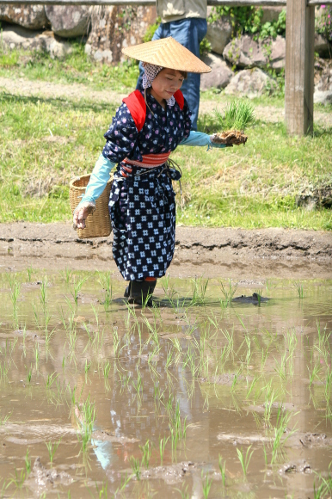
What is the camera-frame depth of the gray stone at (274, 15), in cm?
2128.1
